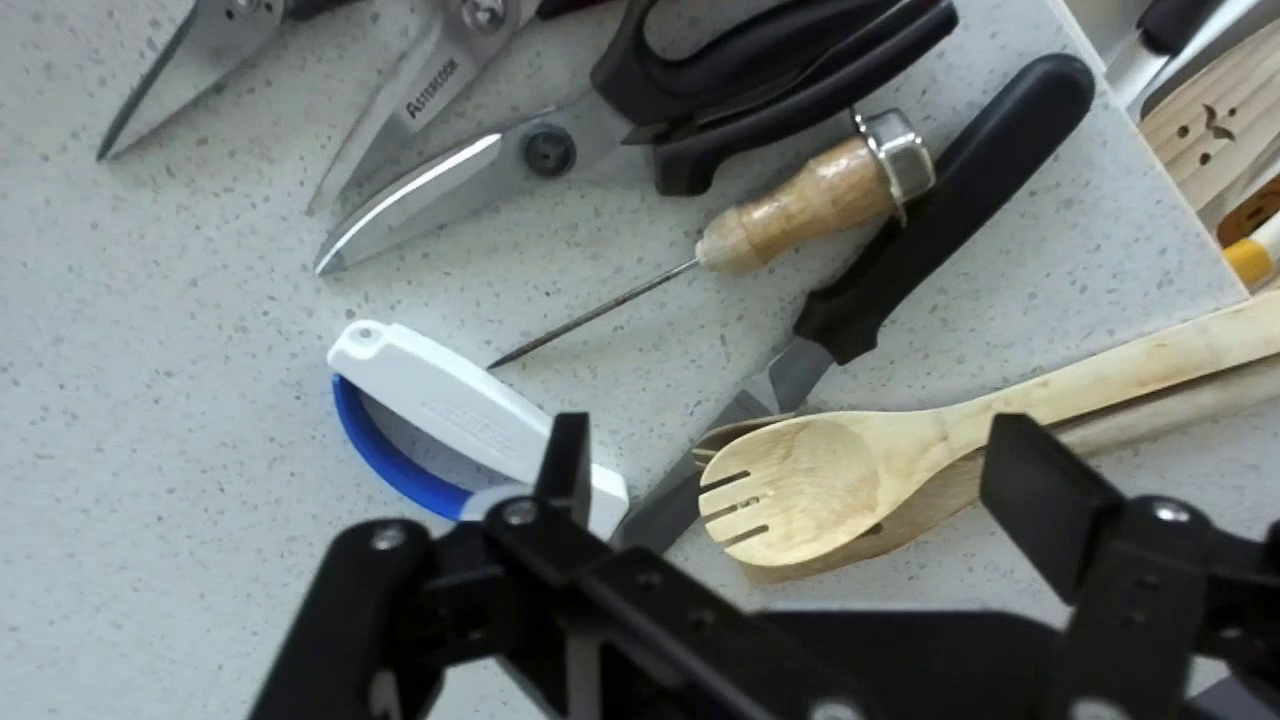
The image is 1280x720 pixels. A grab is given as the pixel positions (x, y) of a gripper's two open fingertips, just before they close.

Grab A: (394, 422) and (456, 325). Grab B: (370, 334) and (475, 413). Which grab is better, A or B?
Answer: A

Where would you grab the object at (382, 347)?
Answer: [[414, 432], [480, 340]]

